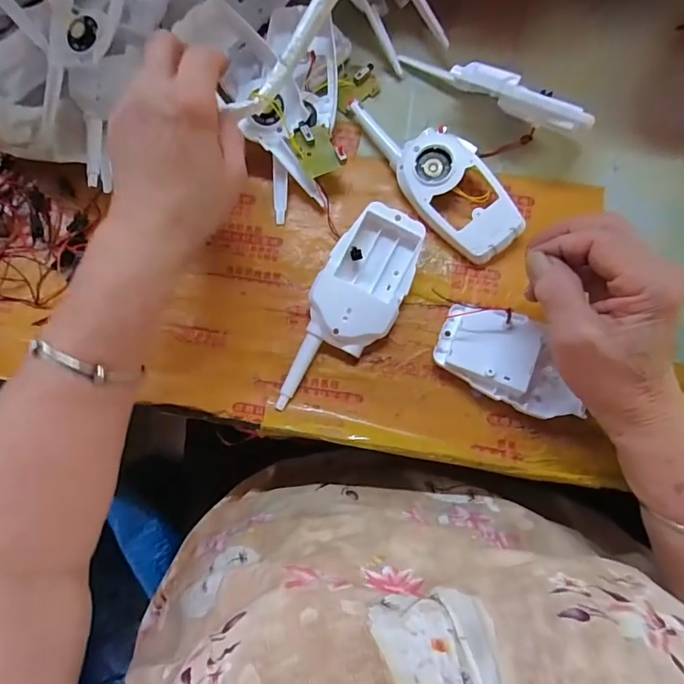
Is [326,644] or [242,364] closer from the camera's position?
[326,644]

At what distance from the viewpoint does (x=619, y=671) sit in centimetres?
18.0

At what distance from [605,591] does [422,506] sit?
139 mm

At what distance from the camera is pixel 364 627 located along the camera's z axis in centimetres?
19.4

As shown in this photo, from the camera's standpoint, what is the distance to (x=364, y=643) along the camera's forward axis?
0.614 feet

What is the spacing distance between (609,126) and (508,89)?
0.14 m

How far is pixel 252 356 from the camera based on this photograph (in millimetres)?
353

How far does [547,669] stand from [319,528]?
0.15 m

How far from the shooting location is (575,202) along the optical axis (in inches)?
14.50

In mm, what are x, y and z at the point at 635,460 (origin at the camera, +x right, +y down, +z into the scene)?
(174, 70, 279)

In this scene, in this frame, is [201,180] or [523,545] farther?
[523,545]

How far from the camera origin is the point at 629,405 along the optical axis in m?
0.26

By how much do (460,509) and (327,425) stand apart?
0.12m

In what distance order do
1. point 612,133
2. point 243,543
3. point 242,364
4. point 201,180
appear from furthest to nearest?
1. point 612,133
2. point 242,364
3. point 243,543
4. point 201,180

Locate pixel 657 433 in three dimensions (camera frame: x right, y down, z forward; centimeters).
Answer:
(17.6, 5.1, 26.3)

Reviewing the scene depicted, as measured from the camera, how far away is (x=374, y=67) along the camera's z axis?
1.307 ft

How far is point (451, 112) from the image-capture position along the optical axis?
0.39m

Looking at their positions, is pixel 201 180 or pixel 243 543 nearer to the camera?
pixel 201 180

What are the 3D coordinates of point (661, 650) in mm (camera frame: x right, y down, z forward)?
(127, 122, 189)

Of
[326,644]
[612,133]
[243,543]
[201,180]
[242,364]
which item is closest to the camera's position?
[326,644]

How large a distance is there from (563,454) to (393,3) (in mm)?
401

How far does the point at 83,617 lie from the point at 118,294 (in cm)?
18.0

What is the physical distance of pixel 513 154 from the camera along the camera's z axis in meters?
0.38
